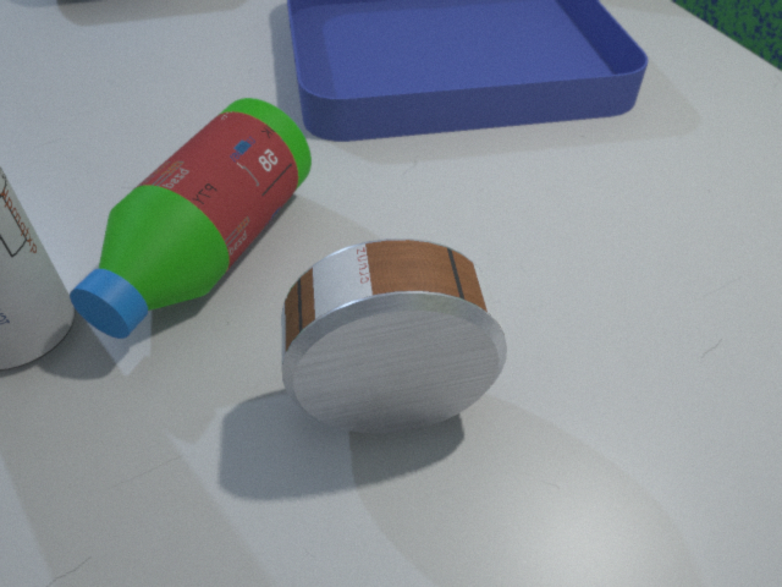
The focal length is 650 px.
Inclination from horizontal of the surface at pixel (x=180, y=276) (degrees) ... 82 degrees
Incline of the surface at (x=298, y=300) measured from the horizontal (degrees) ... 53 degrees
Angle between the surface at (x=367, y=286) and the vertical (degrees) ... 76 degrees
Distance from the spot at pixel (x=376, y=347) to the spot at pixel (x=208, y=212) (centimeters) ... 11.9 cm
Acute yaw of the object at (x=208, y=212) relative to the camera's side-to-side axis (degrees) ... 66 degrees
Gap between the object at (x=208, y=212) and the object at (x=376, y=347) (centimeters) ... 5.9 cm
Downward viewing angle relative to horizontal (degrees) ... 47 degrees
